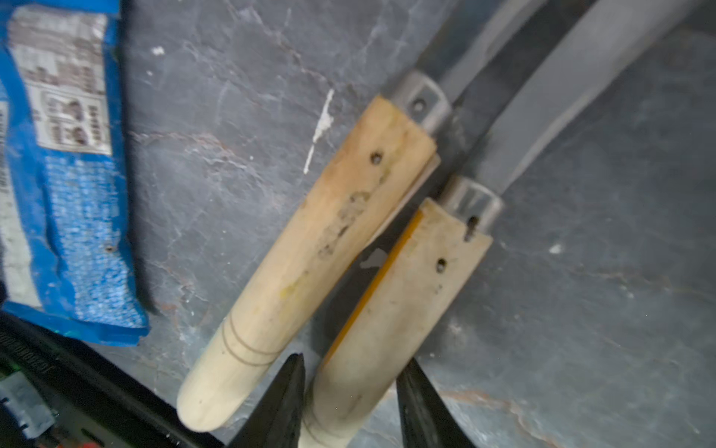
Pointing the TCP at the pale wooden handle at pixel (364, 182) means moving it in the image up.
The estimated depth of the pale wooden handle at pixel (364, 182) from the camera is 6.2 centimetres.
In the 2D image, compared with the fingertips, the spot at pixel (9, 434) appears lower.
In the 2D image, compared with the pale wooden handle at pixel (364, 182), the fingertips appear lower.
